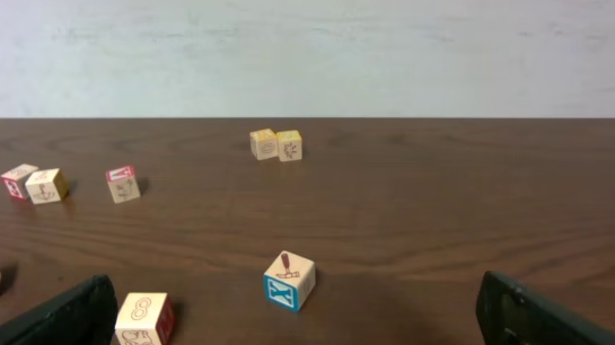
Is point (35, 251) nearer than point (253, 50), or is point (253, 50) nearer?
point (35, 251)

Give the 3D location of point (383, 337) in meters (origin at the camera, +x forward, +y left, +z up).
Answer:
(0.269, -0.055, -0.120)

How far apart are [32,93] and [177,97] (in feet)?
0.85

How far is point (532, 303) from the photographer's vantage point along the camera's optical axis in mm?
78

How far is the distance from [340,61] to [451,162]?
0.707ft

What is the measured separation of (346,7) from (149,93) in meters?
0.34

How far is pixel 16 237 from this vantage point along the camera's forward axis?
35.9 cm

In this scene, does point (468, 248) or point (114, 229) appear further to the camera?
point (114, 229)

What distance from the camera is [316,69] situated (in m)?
0.55

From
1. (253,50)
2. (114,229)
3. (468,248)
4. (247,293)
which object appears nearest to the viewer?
(247,293)

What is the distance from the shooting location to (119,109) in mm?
609

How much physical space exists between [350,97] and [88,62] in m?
0.42

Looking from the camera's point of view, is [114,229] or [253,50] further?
[253,50]

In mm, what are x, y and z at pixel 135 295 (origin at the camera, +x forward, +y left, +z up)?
(260, 125, -90)

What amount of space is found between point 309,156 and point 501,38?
313 mm

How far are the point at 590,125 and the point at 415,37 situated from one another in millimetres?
300

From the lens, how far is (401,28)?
1.695 feet

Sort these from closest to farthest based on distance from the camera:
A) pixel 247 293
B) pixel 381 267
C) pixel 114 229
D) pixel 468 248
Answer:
1. pixel 247 293
2. pixel 381 267
3. pixel 468 248
4. pixel 114 229

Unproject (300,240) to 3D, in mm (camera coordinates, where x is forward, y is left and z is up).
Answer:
(356, 7, -66)

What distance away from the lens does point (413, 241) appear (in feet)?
1.16

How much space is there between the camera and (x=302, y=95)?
0.58 m

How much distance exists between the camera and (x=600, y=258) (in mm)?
335

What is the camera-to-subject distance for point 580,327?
0.07m
